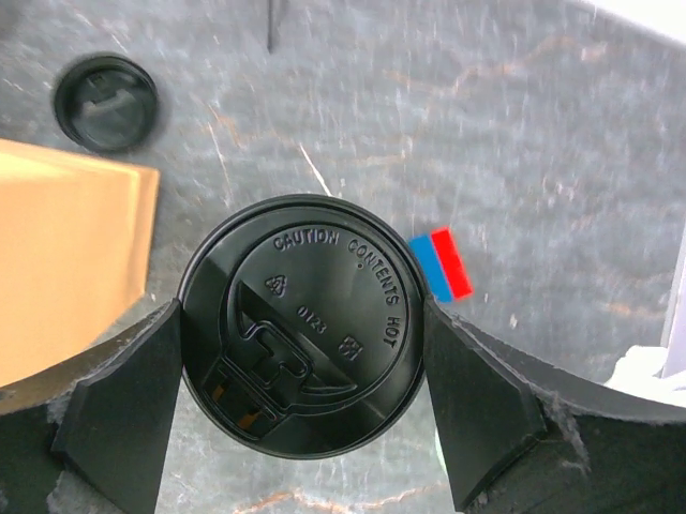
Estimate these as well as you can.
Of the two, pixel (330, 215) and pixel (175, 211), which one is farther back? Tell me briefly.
My answer is pixel (175, 211).
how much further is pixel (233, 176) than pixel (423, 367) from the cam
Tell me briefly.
That's about 28.3 centimetres.
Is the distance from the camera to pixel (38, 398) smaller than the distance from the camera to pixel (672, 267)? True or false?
True
